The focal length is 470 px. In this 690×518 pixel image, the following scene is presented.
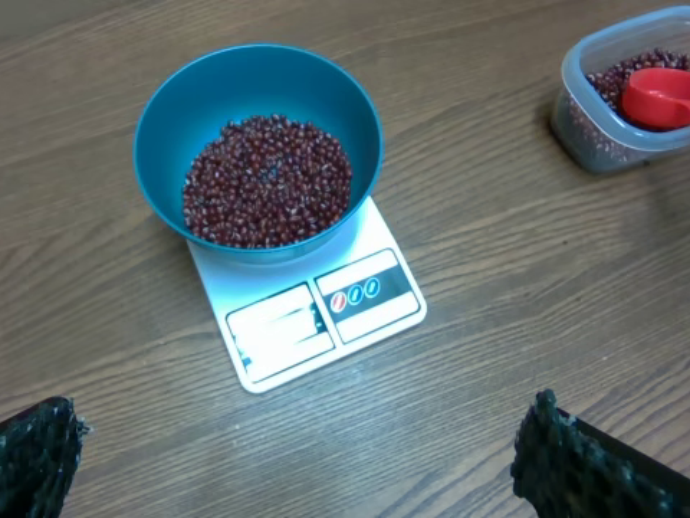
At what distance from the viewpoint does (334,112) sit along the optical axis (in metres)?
0.365

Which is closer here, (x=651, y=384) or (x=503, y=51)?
(x=651, y=384)

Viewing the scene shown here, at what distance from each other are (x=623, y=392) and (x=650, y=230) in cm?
14.9

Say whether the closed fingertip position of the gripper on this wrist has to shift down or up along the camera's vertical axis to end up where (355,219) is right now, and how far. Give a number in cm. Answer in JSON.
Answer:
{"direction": "up", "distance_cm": 6.6}

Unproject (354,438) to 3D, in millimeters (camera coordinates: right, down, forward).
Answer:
(6, 130, 340)

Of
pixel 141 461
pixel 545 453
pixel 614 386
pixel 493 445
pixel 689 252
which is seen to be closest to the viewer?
pixel 545 453

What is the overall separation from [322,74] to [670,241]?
0.331 m

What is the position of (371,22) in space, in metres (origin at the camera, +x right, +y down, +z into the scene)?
(0.027, -0.253, 0.503)

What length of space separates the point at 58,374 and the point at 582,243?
44.2cm

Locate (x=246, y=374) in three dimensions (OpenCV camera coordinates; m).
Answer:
(-0.072, 0.084, 0.335)

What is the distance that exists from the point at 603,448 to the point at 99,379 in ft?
1.154

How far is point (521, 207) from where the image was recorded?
42.7cm

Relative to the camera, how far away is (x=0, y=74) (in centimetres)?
44.2

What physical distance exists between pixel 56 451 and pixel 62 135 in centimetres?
42.6

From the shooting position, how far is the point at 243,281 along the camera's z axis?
0.354 m

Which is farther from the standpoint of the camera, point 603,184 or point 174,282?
point 603,184

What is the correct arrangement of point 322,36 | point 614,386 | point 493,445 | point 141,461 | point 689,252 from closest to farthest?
1. point 141,461
2. point 493,445
3. point 614,386
4. point 689,252
5. point 322,36

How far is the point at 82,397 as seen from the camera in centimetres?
33.3

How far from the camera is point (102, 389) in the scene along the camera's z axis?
0.336m

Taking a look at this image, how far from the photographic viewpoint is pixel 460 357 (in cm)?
37.0

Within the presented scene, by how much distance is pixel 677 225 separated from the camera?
433mm

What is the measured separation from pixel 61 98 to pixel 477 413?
472 millimetres

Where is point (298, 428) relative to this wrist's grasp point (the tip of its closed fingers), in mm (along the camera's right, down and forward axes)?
(-26, 89, 244)

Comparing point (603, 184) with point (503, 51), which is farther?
point (503, 51)

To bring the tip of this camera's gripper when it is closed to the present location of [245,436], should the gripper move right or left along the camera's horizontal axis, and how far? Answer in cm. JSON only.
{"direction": "left", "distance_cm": 6.4}

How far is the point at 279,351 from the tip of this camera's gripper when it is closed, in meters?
0.253

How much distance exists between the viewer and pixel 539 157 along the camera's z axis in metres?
0.450
